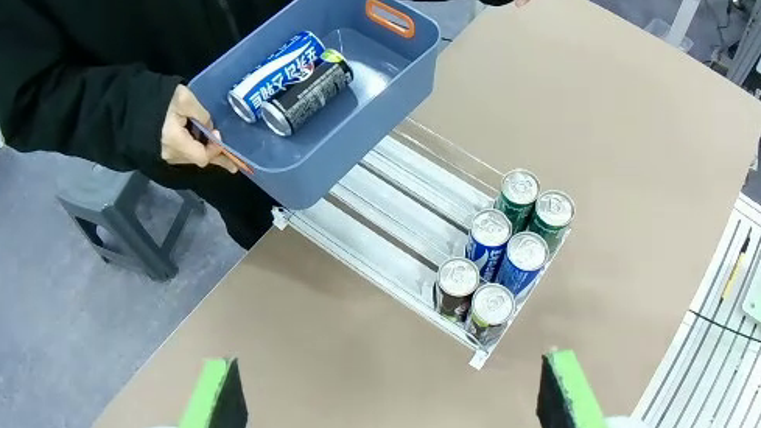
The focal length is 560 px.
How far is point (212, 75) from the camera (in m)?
0.634
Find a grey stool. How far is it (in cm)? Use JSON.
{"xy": [105, 198], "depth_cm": 143.2}
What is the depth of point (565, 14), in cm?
106.0
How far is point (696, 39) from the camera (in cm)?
223.9
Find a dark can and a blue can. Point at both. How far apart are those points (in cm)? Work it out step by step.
Dark can: at (285, 115), depth ≈ 62.6 cm
Blue can: at (288, 66), depth ≈ 65.7 cm
Offset in the image plane ≈ 6.5 cm
Depth offset = 65.7 - 62.6 = 3.1 cm
Distance = √(offset in the image plane² + depth offset²) = √(6.5² + 3.1²) = 7.2 cm
